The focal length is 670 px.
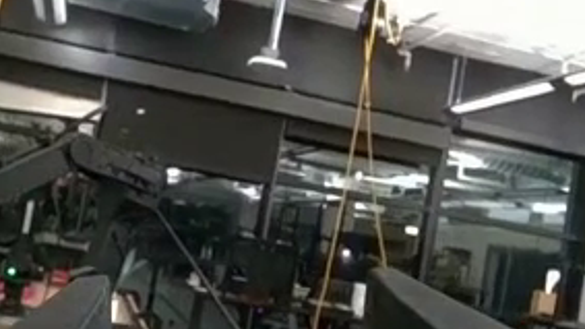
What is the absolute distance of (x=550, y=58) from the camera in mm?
4940

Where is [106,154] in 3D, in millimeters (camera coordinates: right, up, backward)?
(-216, 12, -760)

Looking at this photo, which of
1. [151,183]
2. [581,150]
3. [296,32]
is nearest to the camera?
[151,183]

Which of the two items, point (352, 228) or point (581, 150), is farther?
point (581, 150)

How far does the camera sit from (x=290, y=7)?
4.899m

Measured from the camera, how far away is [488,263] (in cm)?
519.8

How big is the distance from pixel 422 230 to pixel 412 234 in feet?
0.271

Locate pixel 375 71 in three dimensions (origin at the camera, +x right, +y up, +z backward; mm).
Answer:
(577, 672, -5068)

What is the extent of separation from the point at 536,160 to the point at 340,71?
1.640 meters

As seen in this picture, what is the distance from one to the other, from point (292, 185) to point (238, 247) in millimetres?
796

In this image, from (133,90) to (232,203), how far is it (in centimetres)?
104.7

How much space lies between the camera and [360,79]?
5045 millimetres

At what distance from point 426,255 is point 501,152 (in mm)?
962

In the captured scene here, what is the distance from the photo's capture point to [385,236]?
5.008 m

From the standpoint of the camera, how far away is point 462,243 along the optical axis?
5155mm

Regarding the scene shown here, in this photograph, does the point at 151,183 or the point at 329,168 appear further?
the point at 329,168

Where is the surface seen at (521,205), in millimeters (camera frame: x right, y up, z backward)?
(1677, -313, -5305)

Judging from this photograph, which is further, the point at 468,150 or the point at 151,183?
the point at 468,150

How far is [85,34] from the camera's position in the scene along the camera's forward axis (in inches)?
177.33

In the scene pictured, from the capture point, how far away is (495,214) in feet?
17.192

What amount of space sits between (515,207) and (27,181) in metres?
4.985

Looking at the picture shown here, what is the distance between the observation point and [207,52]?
473.6 centimetres

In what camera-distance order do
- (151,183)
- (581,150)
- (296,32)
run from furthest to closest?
(581,150), (296,32), (151,183)
